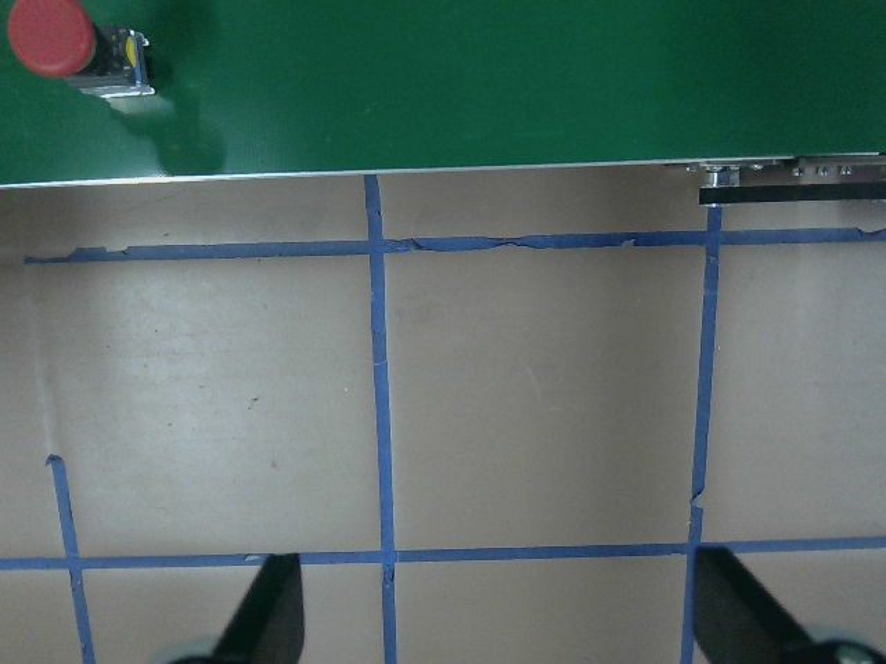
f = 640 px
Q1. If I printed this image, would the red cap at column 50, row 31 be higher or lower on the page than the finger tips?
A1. Higher.

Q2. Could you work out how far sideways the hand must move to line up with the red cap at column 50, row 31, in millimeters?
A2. 200 mm to the left.

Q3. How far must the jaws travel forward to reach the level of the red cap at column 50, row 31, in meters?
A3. Around 0.163 m.

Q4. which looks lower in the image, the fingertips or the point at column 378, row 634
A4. The point at column 378, row 634.

